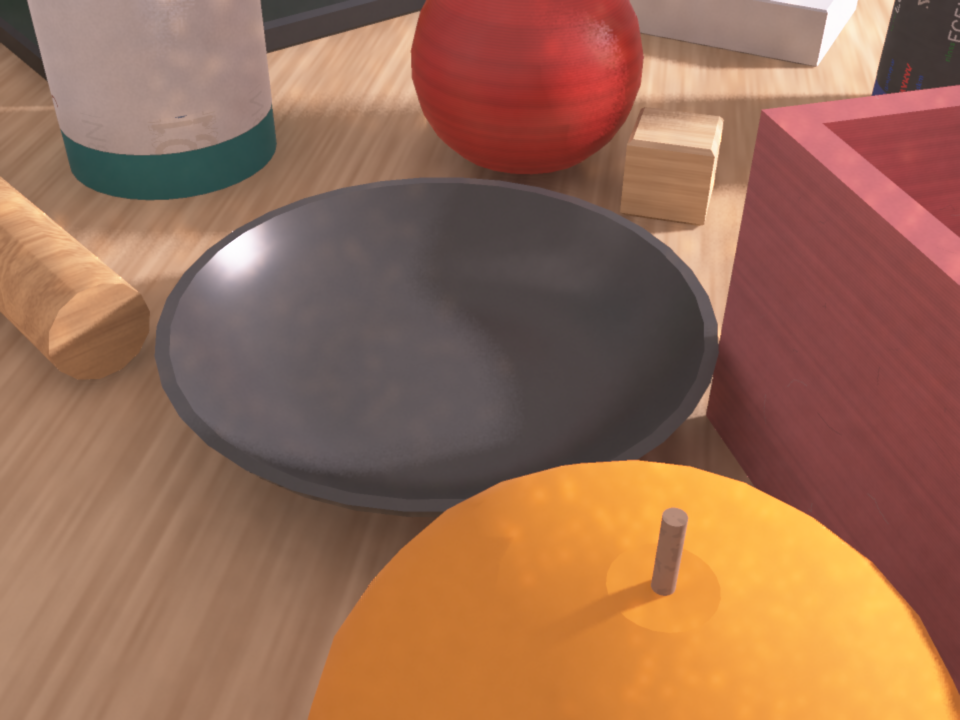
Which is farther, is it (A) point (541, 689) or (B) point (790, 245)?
(B) point (790, 245)

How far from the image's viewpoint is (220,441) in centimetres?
20.3

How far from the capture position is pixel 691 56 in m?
0.41

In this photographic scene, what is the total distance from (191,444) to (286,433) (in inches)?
0.89

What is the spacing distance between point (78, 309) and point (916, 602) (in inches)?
7.10

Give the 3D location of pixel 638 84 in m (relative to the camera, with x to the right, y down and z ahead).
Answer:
(0.047, -0.081, 0.317)

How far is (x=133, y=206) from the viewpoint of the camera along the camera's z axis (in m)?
0.32

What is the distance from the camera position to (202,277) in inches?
9.82

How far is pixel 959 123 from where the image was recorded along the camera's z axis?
20.4 centimetres

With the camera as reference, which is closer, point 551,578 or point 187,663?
point 551,578

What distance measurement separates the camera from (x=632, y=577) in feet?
0.36

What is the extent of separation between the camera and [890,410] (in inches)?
6.91

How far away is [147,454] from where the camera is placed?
23.4 cm

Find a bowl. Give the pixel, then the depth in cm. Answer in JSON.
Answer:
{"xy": [433, 341], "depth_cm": 26.0}

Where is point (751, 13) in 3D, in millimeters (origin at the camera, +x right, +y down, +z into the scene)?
(101, -129, 402)

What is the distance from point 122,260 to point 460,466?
0.414ft

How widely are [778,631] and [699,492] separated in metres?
0.02

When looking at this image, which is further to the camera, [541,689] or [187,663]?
[187,663]
